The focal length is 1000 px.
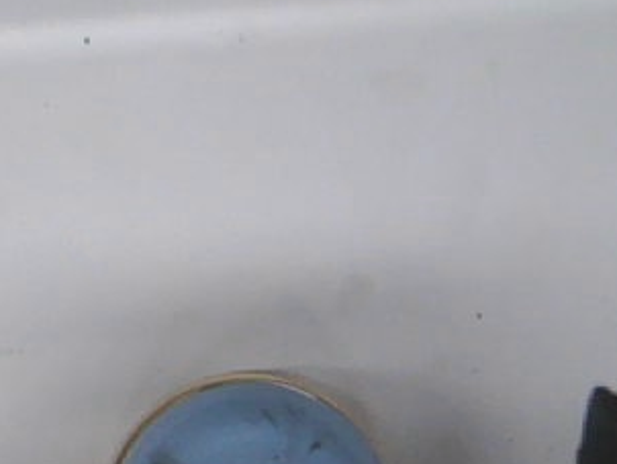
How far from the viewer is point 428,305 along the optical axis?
228 mm

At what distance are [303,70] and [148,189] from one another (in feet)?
0.15

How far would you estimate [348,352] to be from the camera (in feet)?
0.73

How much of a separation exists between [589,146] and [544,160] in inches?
0.44

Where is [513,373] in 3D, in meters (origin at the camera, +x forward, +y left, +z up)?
(0.227, -0.045, -0.031)

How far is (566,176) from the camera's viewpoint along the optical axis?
238 mm

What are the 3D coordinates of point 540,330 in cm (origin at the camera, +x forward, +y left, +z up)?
(23.0, -5.1, -2.2)

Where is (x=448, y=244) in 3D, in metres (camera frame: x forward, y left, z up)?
(0.231, -0.031, -0.003)

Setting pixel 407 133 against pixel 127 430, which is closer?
pixel 127 430

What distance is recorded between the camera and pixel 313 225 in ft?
0.75

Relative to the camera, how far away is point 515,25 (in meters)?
0.24

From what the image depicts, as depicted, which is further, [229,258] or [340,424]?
[229,258]

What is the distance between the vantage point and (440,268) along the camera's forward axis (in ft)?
0.75

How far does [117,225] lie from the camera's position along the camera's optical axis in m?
0.22

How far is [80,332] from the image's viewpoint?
8.52 inches

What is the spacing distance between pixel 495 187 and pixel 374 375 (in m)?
0.05

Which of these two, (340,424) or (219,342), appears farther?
(219,342)

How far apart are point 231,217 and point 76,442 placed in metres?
0.06

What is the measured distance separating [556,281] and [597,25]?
62 mm

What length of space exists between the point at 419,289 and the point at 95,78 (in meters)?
0.09

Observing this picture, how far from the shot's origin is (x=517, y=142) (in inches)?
9.37
